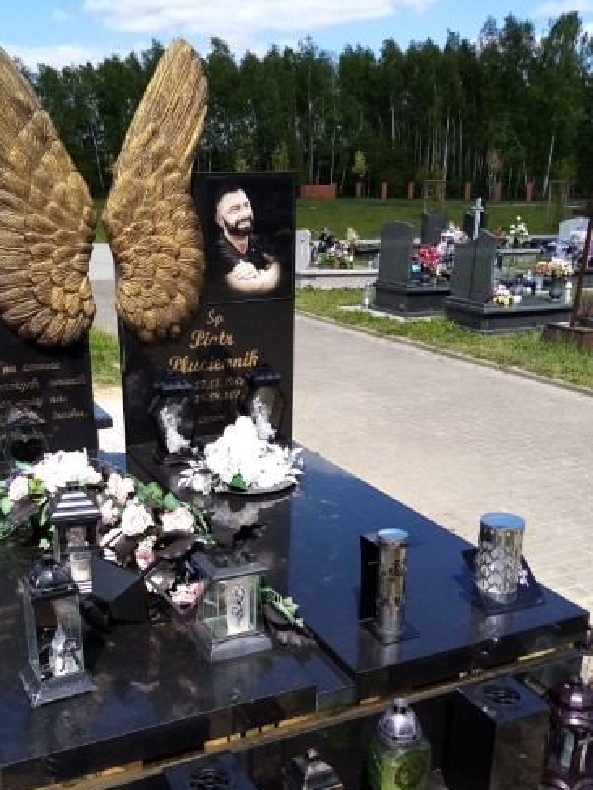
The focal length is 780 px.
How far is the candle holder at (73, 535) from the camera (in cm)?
209.3
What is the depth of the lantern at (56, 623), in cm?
175.3
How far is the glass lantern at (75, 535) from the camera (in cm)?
209.3
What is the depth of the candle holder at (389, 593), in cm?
196.7
